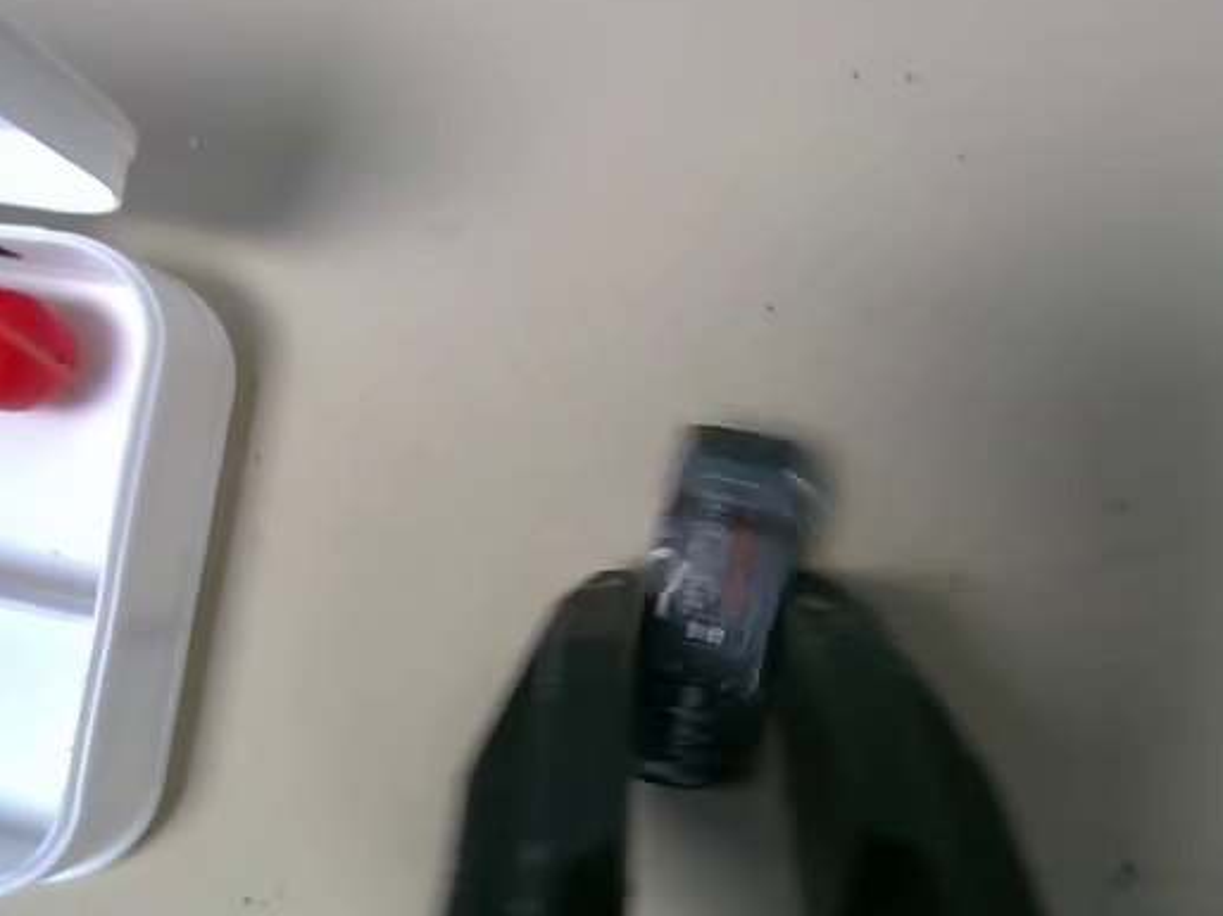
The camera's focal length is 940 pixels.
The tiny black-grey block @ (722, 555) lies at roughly 11.2 centimetres from the camera.
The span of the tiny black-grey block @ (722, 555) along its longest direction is 4.4 centimetres.
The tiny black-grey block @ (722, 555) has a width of 1.6 centimetres.
